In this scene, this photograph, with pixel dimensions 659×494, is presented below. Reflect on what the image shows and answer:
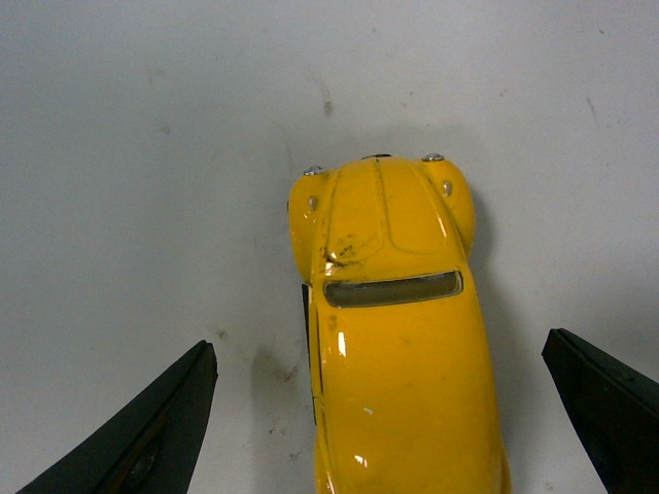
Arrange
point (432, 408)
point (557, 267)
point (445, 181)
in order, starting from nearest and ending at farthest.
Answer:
point (432, 408) → point (445, 181) → point (557, 267)

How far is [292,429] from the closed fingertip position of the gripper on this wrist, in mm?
37

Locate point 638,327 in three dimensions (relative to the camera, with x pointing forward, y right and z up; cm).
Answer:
(12.5, 9.5, -2.3)

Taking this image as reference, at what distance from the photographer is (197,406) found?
8.7cm

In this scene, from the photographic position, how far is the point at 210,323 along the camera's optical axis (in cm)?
12.1

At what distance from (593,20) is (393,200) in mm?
120

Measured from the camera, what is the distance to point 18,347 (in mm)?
121

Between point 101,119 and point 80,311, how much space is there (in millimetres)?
64

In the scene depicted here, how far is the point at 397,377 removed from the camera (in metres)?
0.085

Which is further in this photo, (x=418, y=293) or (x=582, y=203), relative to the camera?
(x=582, y=203)

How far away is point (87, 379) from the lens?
118 mm

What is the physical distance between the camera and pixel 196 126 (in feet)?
0.446

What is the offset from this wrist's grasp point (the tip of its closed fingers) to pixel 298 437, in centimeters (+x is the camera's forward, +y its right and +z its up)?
(1.5, -1.7, -3.0)

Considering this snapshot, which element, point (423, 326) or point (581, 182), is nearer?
point (423, 326)

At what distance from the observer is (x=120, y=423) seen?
70 mm

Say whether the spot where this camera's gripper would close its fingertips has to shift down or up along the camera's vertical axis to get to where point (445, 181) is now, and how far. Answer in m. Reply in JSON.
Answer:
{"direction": "up", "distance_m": 0.041}

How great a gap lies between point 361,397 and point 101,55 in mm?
144

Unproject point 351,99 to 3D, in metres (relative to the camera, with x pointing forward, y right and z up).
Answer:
(0.142, 0.008, 0.053)

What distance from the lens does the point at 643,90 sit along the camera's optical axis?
0.142 m

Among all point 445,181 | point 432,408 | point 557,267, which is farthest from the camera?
point 557,267

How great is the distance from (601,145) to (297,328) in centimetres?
11.9

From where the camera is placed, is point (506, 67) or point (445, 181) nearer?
point (445, 181)

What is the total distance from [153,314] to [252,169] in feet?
0.178

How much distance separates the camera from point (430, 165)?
0.350 ft

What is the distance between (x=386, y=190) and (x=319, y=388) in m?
0.049

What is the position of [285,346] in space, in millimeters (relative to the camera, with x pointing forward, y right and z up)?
(120, -13, -28)

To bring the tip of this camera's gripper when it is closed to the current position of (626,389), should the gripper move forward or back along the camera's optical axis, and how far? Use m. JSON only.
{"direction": "back", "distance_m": 0.026}
